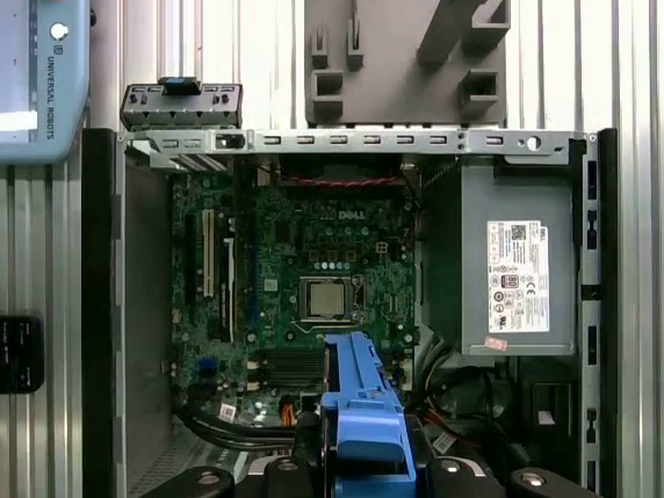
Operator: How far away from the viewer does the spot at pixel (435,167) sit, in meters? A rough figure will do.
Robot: 0.39
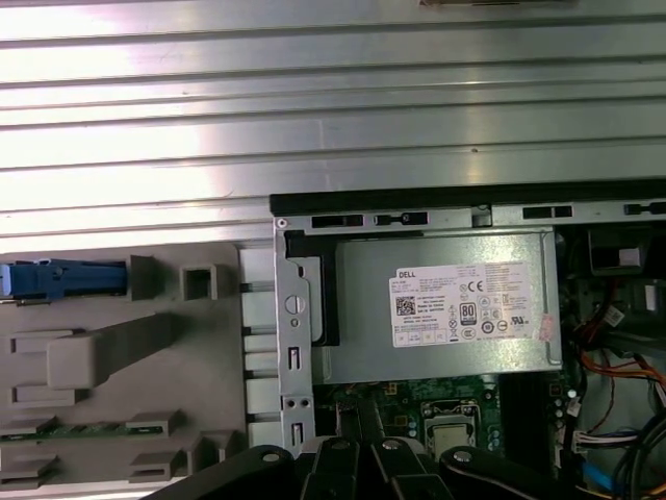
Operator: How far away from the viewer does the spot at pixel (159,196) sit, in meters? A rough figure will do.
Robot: 0.38
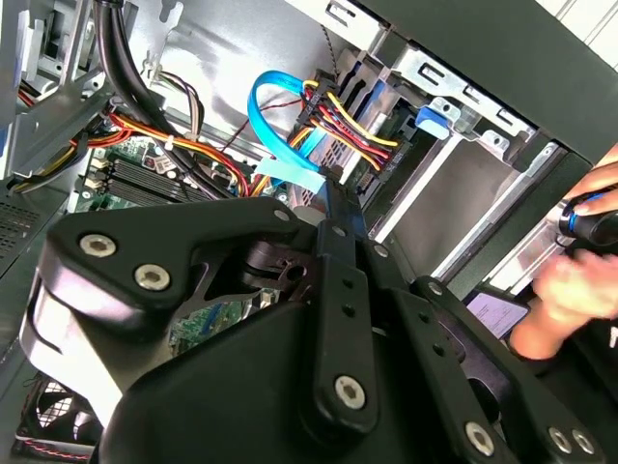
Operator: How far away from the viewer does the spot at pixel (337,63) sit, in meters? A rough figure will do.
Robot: 0.30
